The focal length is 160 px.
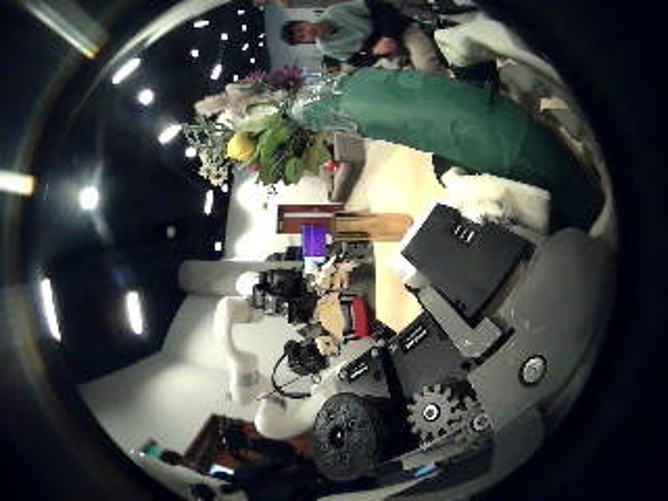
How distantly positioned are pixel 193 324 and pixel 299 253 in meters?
2.613

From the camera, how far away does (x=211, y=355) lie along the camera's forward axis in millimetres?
1622

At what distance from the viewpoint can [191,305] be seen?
7.819 ft

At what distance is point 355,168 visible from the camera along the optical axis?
297.5cm

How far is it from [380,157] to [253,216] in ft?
11.084

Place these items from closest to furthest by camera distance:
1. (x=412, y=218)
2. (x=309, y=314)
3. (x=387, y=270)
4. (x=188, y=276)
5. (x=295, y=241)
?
1. (x=309, y=314)
2. (x=412, y=218)
3. (x=387, y=270)
4. (x=188, y=276)
5. (x=295, y=241)

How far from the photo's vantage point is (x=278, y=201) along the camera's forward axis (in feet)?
13.897

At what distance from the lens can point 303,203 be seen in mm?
4374

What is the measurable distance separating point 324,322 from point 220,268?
10.352 ft

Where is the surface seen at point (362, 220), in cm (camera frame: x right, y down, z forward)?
(10.5, -8.5, 49.9)

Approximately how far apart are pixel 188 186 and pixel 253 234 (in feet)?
6.570

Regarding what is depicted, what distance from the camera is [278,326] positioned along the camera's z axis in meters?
2.166

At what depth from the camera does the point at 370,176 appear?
262.1 centimetres

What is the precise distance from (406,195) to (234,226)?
14.218ft

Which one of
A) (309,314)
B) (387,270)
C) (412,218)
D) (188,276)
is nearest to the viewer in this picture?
(309,314)

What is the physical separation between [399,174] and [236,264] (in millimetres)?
2973

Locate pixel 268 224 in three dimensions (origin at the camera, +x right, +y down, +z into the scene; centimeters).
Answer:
(-161.4, -58.7, 401.9)

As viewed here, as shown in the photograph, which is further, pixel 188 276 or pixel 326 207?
pixel 326 207

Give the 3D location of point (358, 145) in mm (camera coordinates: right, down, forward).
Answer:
(542, -1924, 2666)

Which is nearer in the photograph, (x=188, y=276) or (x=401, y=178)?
(x=401, y=178)

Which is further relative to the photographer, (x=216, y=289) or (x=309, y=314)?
(x=216, y=289)

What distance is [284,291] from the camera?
28.3cm

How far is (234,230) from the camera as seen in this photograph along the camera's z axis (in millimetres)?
3832
